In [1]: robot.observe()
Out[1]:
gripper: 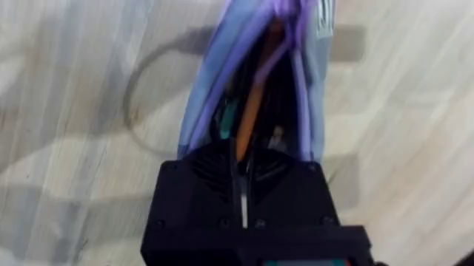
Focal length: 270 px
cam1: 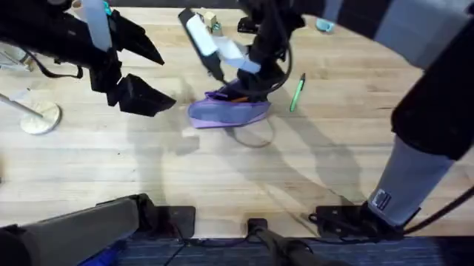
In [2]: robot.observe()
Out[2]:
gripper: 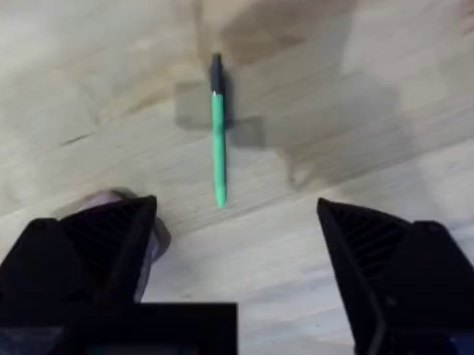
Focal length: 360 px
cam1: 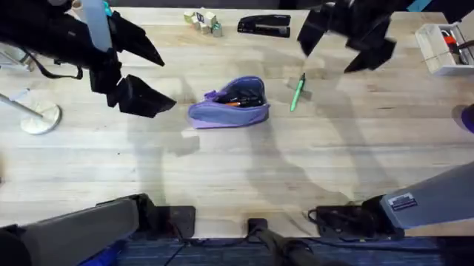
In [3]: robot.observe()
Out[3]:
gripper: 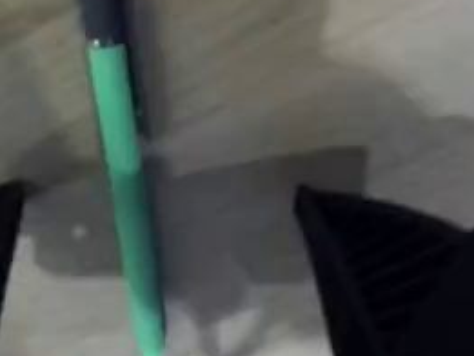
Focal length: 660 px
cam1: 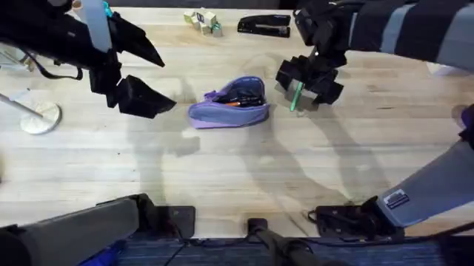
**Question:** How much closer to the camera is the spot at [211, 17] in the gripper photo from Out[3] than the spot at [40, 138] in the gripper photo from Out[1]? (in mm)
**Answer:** 105 millimetres.

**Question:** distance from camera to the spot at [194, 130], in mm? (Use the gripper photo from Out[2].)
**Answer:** Approximately 339 millimetres.

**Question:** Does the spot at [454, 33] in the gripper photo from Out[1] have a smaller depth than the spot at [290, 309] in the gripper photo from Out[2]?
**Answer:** Yes.

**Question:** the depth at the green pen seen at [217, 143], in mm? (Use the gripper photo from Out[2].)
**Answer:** Approximately 338 millimetres.

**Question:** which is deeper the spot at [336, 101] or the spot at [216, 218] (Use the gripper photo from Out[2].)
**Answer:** The spot at [216, 218].

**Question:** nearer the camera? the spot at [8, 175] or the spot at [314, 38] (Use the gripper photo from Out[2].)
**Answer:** The spot at [314, 38].

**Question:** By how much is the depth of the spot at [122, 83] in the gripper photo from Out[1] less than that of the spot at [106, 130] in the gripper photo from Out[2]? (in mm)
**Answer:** 85 millimetres.

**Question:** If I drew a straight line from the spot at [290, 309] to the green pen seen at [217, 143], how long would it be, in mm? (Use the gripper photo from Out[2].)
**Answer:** Approximately 214 millimetres.

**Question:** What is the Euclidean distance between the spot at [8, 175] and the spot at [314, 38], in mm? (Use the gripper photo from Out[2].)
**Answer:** Approximately 332 millimetres.

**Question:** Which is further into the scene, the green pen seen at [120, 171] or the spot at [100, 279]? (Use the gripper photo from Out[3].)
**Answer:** The spot at [100, 279].

